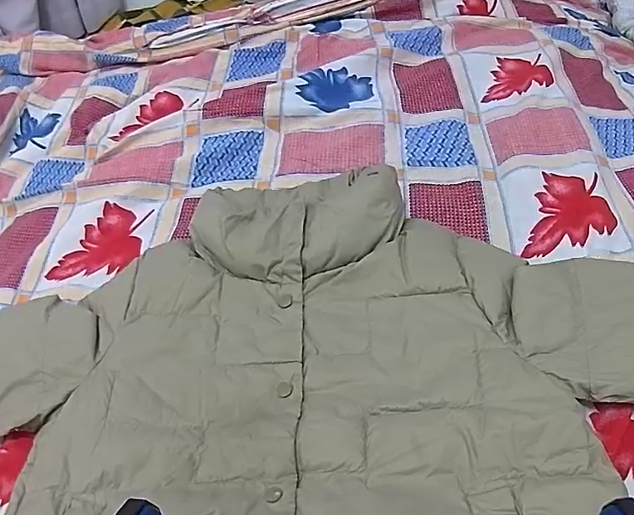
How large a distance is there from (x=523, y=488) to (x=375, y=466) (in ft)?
0.40

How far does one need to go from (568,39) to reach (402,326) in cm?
71.0

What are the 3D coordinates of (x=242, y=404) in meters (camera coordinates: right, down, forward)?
(-0.069, 0.130, 0.445)

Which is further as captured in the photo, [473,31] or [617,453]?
[473,31]

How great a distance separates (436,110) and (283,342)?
44.1 centimetres

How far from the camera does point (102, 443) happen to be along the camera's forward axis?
424 mm

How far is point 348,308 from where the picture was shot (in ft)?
1.66

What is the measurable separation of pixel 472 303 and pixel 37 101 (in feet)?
2.93

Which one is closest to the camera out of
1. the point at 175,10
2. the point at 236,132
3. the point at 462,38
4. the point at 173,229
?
the point at 173,229

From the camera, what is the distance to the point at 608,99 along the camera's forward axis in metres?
0.72

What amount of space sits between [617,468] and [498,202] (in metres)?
0.35

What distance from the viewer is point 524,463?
358 millimetres

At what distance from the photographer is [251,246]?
54.4 cm

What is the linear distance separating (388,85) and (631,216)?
426mm

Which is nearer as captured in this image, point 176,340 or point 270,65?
point 176,340

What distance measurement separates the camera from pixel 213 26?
0.92m

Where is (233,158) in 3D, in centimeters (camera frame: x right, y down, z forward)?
(-12.1, -14.4, 72.5)

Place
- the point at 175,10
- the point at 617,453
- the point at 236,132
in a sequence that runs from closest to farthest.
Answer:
the point at 617,453, the point at 236,132, the point at 175,10

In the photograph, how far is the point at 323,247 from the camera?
0.53 m

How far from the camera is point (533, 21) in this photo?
2.926 feet

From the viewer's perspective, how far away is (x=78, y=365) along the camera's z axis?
48.2 cm

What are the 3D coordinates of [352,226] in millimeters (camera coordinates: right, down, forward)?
(36, -32, 533)
